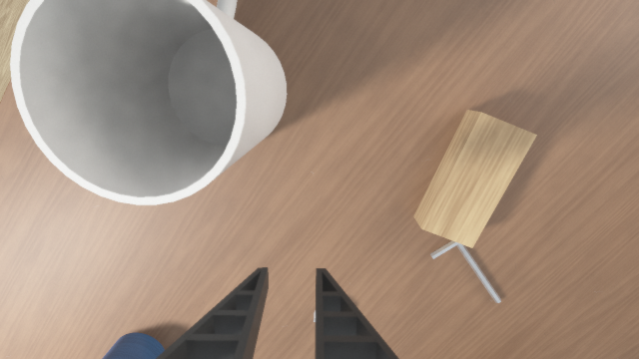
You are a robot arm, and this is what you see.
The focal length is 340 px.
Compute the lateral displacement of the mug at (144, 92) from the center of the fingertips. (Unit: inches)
Left 3.4 inches.
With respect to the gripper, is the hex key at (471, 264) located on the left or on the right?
Right.
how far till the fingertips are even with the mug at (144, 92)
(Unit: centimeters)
6.3 centimeters.
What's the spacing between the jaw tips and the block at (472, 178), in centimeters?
13.1 centimeters.
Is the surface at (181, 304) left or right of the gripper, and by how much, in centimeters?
Left 9.7 centimeters.
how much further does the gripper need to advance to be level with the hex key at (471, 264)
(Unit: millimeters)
84 millimeters.
